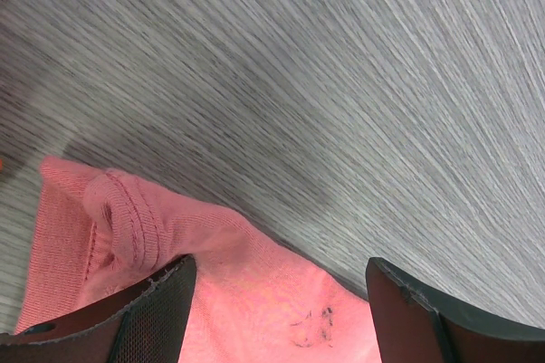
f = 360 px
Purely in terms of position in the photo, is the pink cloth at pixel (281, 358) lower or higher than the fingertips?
lower
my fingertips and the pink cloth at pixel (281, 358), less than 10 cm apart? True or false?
true
